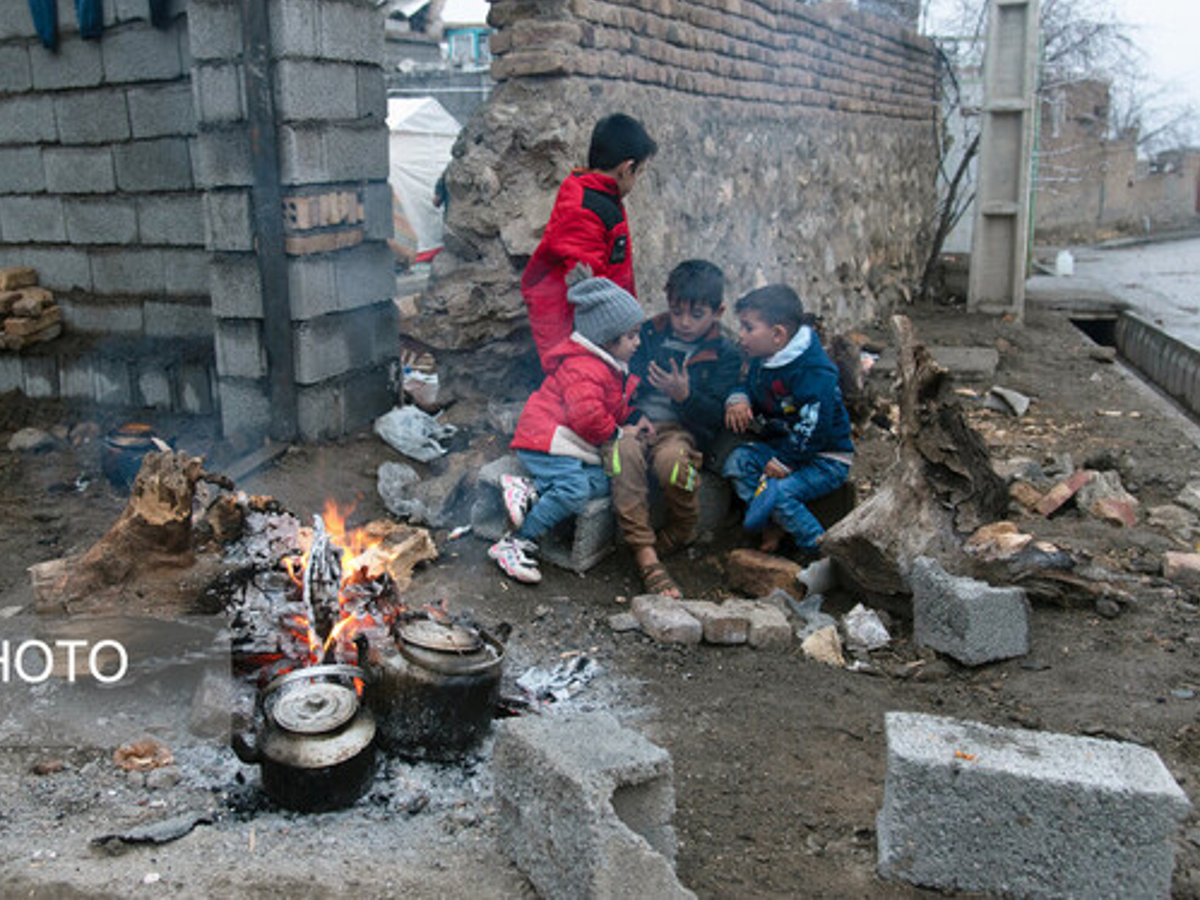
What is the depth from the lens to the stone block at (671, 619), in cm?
383.2
